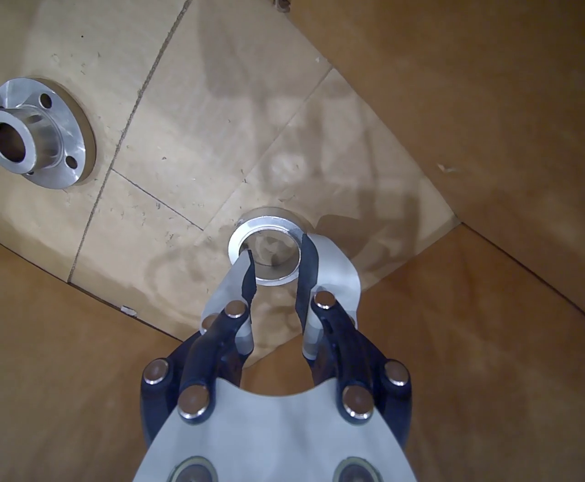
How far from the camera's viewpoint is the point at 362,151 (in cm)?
11.3

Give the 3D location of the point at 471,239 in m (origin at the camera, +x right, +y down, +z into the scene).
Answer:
(0.107, -0.001, 0.122)

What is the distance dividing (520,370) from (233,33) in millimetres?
178

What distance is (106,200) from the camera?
0.434ft

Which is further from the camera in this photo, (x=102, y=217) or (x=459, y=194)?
(x=102, y=217)

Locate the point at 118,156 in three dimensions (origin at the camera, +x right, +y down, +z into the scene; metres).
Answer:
(-0.093, -0.047, 0.118)

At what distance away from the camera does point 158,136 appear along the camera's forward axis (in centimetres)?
11.3

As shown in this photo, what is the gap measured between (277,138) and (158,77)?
6.2cm

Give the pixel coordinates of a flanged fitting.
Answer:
(44, 136)

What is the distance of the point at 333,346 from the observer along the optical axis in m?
0.071

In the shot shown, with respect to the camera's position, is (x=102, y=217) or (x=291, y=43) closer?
(x=291, y=43)

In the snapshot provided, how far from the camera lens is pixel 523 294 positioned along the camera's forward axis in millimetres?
90

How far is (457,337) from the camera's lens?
0.325 ft

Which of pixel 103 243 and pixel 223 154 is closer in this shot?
pixel 223 154

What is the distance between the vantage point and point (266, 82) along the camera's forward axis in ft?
0.323

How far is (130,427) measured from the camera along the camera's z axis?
14.2 centimetres

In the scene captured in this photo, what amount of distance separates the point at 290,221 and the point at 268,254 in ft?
0.102

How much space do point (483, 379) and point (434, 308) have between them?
0.119 ft

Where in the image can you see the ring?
(267, 225)
